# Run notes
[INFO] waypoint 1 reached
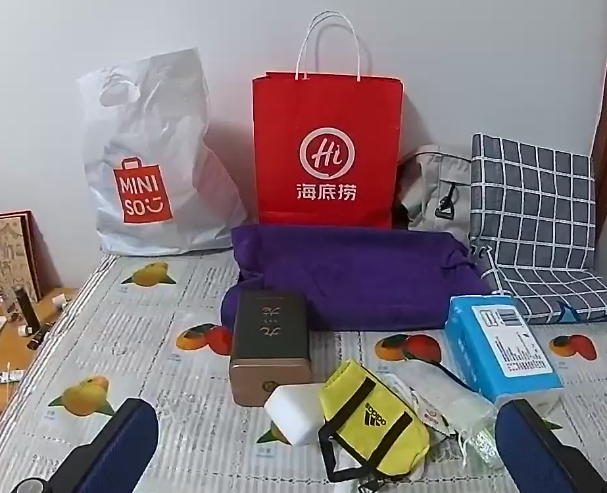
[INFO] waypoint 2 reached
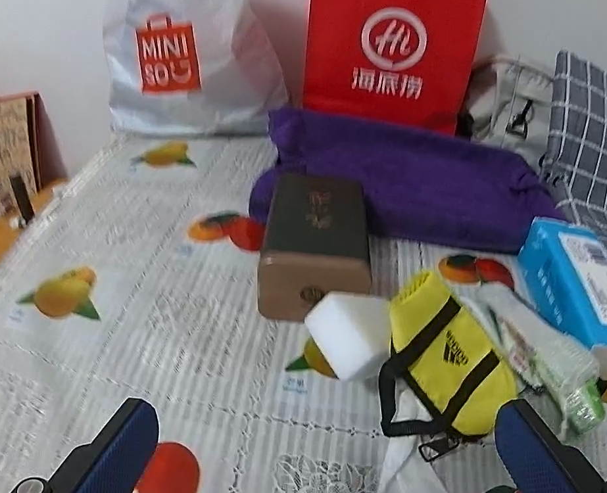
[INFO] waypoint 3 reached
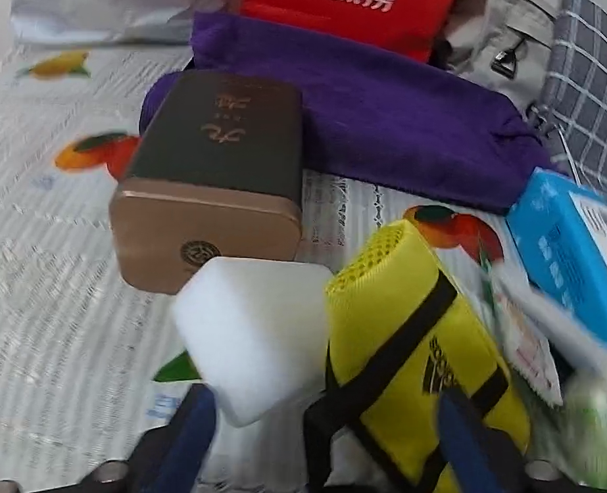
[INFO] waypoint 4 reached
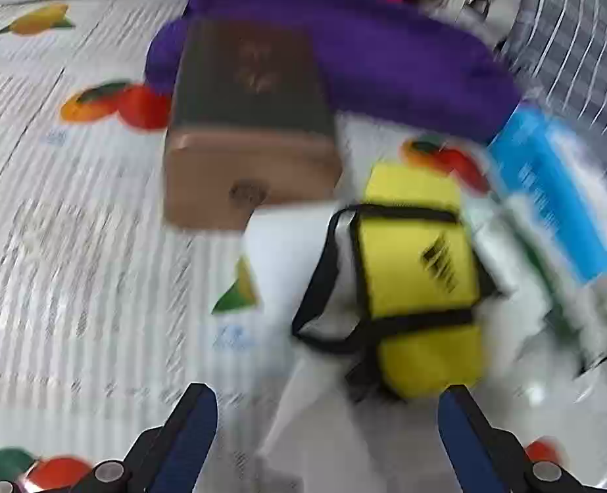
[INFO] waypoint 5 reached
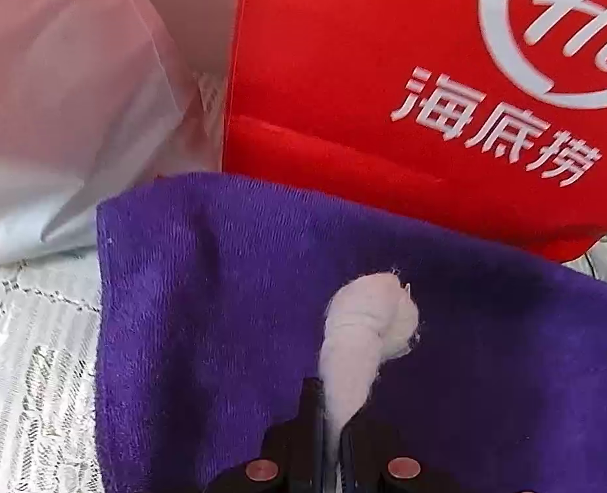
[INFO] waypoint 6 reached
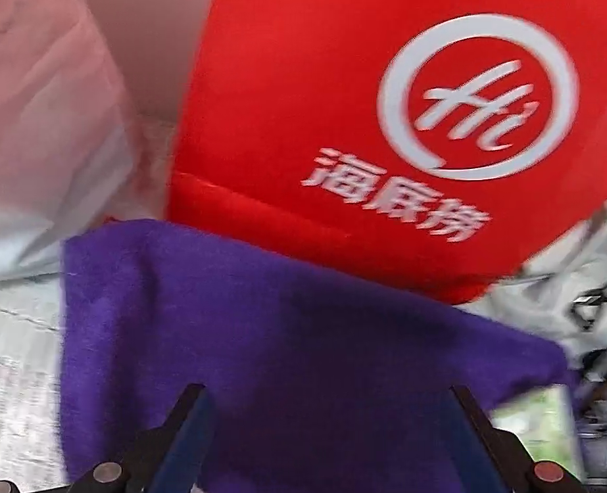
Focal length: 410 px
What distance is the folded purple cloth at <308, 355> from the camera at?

22.2cm.

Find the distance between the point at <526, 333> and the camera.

27.3cm.

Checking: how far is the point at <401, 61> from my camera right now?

13.8cm.

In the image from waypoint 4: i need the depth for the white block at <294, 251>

17.5cm.

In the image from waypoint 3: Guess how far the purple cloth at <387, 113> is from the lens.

36.6cm.

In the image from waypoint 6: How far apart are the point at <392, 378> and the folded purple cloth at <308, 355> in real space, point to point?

5.9cm.

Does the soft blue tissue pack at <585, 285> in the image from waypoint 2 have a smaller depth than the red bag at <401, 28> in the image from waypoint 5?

Nope.

